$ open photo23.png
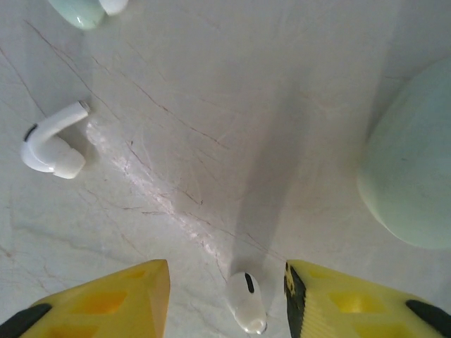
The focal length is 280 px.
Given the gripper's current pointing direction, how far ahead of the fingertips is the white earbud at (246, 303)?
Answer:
roughly 1.2 centimeters
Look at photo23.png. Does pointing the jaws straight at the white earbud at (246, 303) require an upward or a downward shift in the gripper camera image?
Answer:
down
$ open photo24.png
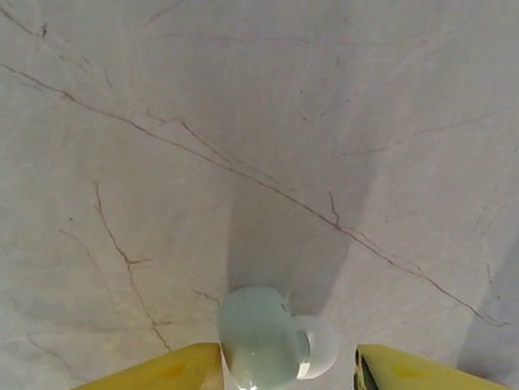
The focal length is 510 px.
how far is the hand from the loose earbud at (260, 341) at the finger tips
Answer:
roughly 0.8 centimeters
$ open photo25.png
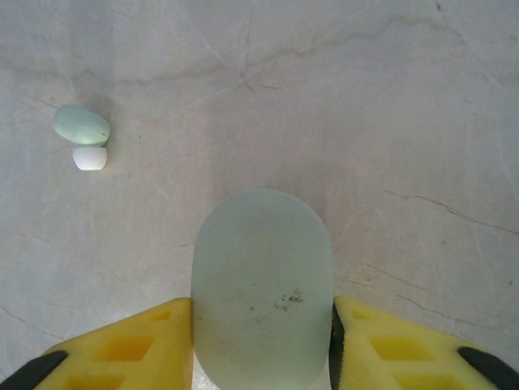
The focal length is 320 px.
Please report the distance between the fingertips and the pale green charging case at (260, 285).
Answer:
roughly 1.3 centimeters
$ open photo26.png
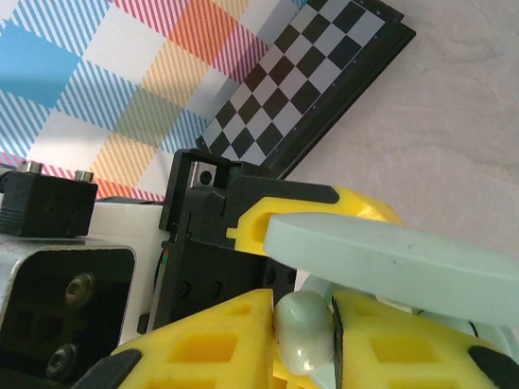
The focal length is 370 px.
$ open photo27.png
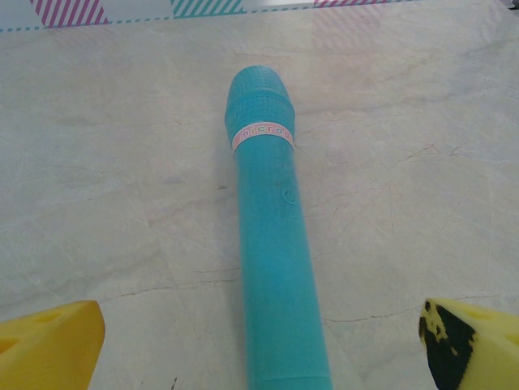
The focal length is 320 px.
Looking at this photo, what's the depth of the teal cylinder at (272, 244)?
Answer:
roughly 14.0 centimeters
